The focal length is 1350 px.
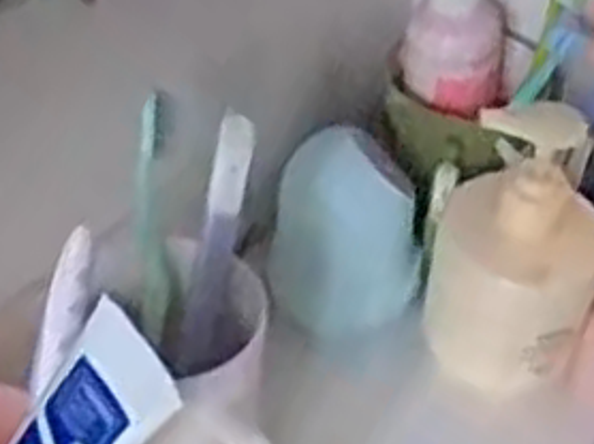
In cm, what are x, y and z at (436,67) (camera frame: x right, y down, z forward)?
(6.9, -7.7, 66.5)

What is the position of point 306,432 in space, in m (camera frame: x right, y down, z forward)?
(0.005, 0.098, 0.628)

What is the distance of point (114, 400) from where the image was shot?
1.394 ft

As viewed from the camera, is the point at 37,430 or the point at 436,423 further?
the point at 436,423

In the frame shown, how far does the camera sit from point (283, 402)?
630 mm

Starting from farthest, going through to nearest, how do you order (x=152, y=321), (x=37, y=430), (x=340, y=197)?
(x=340, y=197) → (x=152, y=321) → (x=37, y=430)

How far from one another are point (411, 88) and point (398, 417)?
165 millimetres

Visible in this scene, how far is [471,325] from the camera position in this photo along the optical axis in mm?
603

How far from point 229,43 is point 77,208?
0.382ft

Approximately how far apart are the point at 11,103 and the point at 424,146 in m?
0.194

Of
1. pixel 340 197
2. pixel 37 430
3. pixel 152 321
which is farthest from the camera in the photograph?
pixel 340 197

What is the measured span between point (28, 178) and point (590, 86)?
277 millimetres

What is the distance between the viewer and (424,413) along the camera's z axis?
621 millimetres

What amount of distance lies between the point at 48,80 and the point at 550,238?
24.2 cm

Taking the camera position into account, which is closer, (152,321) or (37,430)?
(37,430)

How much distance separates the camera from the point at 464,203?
0.575 metres

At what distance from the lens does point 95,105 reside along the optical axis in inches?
25.21

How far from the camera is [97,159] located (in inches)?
25.77

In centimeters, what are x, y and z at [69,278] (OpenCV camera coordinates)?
(-7.7, 1.9, 46.3)

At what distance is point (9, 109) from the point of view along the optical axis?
0.643 meters

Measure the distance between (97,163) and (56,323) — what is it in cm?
20.0

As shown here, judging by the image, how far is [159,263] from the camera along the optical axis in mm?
531

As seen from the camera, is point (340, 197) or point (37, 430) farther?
point (340, 197)
